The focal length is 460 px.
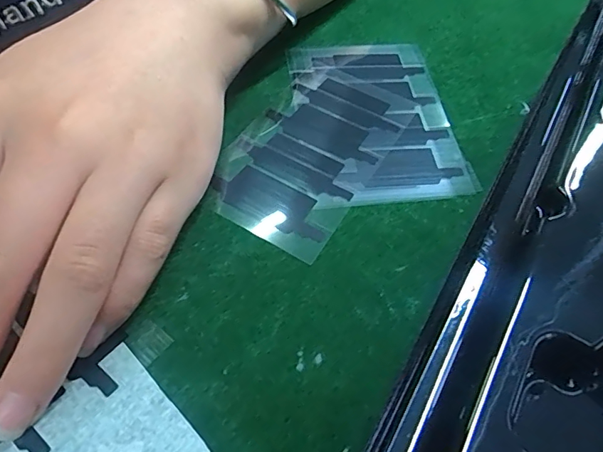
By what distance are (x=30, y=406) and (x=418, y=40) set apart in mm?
221

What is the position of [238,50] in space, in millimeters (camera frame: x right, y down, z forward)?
(-25, -69, 182)

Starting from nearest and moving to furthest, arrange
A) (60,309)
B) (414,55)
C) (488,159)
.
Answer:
(60,309) < (488,159) < (414,55)

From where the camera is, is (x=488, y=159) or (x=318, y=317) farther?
(x=488, y=159)

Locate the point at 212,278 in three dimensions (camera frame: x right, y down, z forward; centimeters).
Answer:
(-2.9, 1.7, 15.2)

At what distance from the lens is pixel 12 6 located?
0.617ft

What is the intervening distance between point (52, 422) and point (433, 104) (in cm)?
18.0

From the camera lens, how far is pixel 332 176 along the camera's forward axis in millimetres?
178

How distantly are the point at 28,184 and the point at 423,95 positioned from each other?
0.520ft

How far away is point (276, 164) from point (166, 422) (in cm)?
9.8

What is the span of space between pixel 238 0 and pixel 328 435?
152 millimetres

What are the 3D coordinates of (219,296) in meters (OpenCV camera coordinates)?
(-0.026, 0.023, 0.150)

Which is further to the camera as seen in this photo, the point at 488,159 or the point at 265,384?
the point at 488,159

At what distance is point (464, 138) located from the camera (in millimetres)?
192

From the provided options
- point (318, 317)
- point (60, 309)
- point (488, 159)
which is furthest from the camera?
point (488, 159)

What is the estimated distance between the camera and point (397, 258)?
0.523 ft

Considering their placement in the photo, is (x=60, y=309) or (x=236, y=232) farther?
(x=236, y=232)

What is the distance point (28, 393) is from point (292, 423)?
6.9 cm

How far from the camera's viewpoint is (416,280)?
6.08 inches

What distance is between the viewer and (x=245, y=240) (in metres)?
0.16

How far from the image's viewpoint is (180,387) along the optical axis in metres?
0.13

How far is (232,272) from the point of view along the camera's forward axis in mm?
155

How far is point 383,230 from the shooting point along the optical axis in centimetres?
16.6
